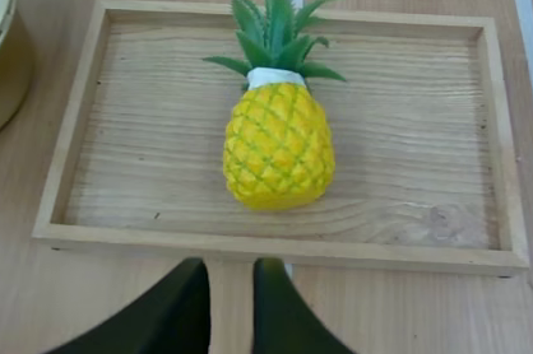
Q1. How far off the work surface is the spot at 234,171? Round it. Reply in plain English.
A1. Measured up from the work surface, the spot at 234,171 is at 2 in.

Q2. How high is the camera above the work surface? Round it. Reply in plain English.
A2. The camera is 11 in above the work surface.

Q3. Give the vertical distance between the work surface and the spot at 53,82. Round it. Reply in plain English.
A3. Relative to the work surface, the height of the spot at 53,82 is 0 in.

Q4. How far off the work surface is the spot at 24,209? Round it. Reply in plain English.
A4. Measured up from the work surface, the spot at 24,209 is at 0 in.

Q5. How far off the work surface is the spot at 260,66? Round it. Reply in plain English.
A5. Measured up from the work surface, the spot at 260,66 is at 2 in.

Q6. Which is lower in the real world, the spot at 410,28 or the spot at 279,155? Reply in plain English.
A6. Of the spot at 410,28 and the spot at 279,155, the spot at 410,28 is lower.

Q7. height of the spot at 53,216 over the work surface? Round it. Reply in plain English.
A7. Measured up from the work surface, the spot at 53,216 is at 1 in.

